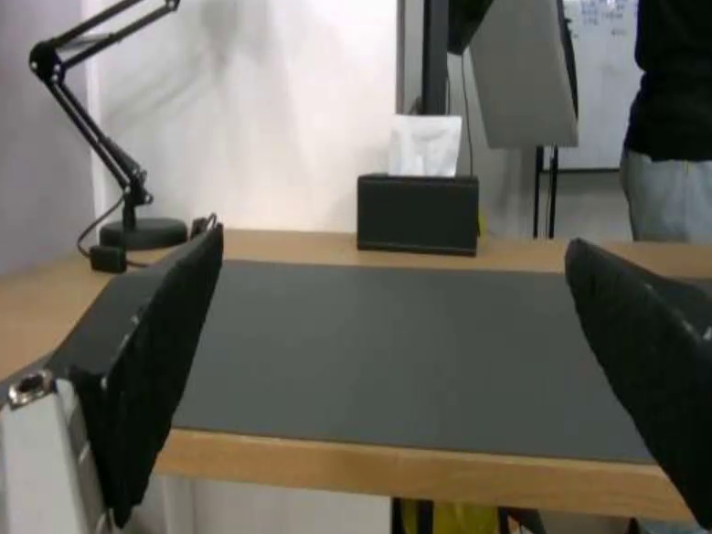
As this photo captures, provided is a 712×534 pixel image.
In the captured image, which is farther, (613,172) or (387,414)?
(613,172)

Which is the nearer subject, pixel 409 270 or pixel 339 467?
pixel 339 467

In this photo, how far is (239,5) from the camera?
0.889 meters

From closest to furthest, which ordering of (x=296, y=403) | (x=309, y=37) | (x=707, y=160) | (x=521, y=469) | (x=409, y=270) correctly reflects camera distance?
(x=521, y=469), (x=296, y=403), (x=409, y=270), (x=309, y=37), (x=707, y=160)

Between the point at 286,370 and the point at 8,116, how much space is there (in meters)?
0.844

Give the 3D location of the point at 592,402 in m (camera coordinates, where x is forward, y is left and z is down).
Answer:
(0.311, -0.167, 0.072)

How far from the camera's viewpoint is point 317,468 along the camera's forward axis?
275mm

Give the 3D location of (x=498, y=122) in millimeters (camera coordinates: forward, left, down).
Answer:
(2038, -664, -504)

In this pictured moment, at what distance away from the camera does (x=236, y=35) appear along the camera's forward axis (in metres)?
0.897

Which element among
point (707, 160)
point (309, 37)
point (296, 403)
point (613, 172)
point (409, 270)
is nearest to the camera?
point (296, 403)

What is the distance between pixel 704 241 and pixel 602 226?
178.8 centimetres

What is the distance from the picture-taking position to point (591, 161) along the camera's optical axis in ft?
8.316

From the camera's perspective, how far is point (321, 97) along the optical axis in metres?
0.889

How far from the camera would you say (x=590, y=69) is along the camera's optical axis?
244.1 centimetres

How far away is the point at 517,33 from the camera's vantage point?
1.754 meters

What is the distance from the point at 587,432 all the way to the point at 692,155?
46.90 inches

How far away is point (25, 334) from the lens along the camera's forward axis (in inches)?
16.43

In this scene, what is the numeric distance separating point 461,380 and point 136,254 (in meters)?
0.575

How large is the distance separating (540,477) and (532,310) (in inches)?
9.49

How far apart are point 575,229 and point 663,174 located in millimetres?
1699

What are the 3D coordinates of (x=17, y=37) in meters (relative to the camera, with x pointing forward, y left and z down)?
(0.850, 0.656, -0.335)

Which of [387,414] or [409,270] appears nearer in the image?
[387,414]

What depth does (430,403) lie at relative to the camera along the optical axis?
31.2 centimetres
